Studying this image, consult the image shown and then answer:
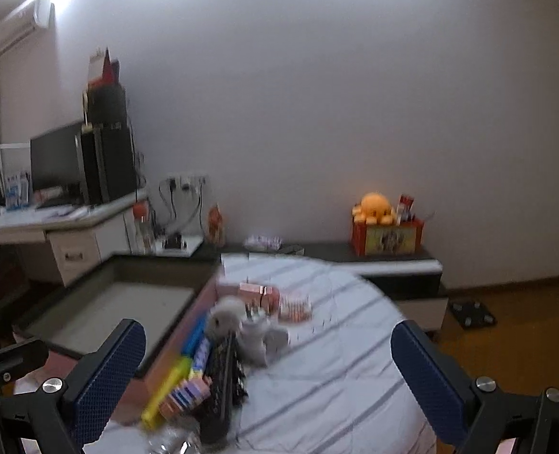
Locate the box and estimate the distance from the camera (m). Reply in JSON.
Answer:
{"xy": [114, 308], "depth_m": 0.417}

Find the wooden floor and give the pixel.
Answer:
(535, 337)

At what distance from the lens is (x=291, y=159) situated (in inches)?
55.20

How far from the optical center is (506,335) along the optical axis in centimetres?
112.0

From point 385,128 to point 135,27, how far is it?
1447 millimetres

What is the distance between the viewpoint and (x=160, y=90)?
52.40 inches

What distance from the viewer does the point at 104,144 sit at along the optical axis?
1.14 metres

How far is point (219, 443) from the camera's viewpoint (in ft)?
0.67

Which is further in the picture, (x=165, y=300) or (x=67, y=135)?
(x=67, y=135)

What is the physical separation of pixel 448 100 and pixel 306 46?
770mm

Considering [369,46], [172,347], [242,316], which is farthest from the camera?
[369,46]

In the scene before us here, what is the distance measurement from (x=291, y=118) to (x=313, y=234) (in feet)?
1.93

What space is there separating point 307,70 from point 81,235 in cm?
124.9

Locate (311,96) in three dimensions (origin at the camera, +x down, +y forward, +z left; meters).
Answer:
(-0.618, 1.304, -0.157)

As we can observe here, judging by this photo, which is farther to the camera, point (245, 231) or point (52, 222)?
point (245, 231)

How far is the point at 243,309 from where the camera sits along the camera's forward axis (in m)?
0.37

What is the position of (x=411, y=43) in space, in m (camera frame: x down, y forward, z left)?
(-0.929, 1.169, -0.673)

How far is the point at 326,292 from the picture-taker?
0.46 metres

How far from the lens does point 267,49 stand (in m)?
1.24
